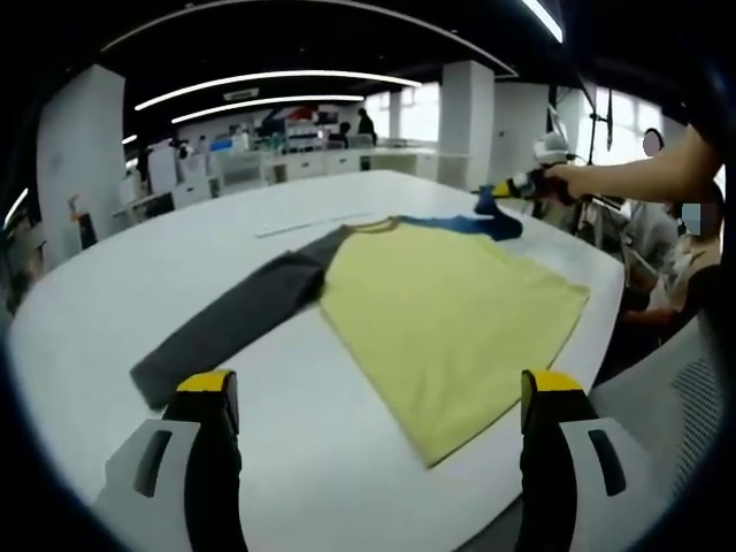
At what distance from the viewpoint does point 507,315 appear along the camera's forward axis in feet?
0.903

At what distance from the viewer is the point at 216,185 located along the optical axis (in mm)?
1835

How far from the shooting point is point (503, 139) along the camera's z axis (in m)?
3.770

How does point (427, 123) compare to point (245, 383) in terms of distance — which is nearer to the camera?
point (245, 383)

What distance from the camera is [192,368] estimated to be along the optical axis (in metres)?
0.194

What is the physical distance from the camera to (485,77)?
299.6 cm

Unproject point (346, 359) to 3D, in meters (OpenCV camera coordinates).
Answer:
(-0.031, 0.086, 0.229)

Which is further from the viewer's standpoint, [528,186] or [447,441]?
[528,186]

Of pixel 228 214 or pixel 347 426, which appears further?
pixel 228 214

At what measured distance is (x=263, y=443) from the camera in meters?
0.143

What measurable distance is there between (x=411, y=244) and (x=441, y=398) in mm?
304

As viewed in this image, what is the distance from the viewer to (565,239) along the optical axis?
1.672 ft

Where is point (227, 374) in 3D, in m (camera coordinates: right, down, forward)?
(-0.067, 0.045, 0.086)

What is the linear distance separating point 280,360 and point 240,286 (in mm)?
163

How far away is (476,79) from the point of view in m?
2.966

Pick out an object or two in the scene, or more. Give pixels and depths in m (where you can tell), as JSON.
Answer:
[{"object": "thin pale strip", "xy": [311, 224], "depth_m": 0.538}, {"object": "grey chair", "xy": [679, 391]}, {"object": "white table", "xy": [138, 276]}]

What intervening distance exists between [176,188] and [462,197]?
239.6 cm

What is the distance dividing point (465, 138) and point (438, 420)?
4430 millimetres
